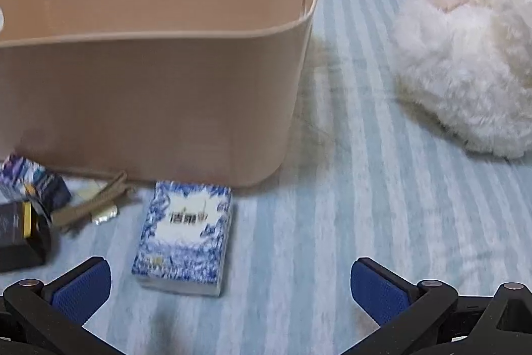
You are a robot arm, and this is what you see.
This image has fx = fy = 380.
> If this photo were cut into a left photo and a right photo, which one, left or right, would the tan plastic bin at (117, 82) mostly fit into?
left
> Pushing the blue-and-white patterned pack at (184, 235) away from the fluffy white plush at (485, 56): left or right, camera view?
left
> If the blue-and-white patterned pack at (184, 235) tows the fluffy white plush at (485, 56) behind it, which way is the pair heading in the image, right or left?
left
> If a scanner read this picture from top to bottom, which of the blue-and-white patterned pack at (184, 235) or the fluffy white plush at (485, 56) would get scanned last?
the blue-and-white patterned pack
